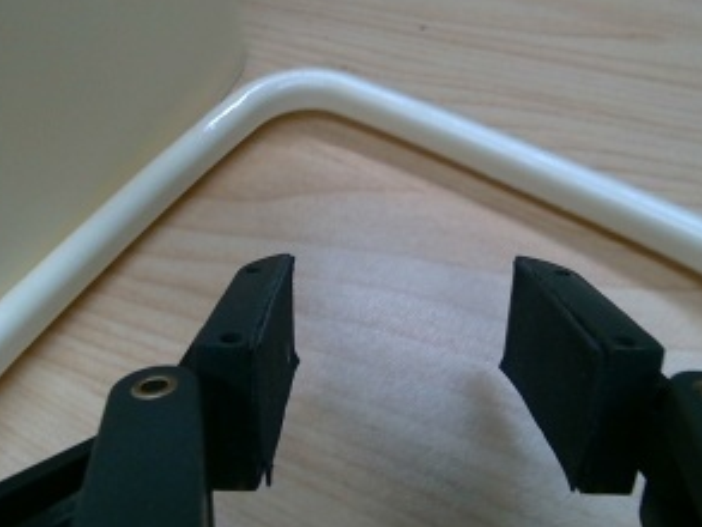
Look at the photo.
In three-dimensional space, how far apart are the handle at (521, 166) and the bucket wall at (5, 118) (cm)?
12.5 centimeters.
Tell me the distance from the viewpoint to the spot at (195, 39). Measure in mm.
153 millimeters.
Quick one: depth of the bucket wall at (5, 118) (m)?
0.109 meters.
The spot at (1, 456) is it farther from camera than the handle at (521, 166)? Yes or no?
No.
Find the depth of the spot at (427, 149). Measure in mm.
157 millimeters.
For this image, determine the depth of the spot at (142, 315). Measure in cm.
13.4 centimeters.
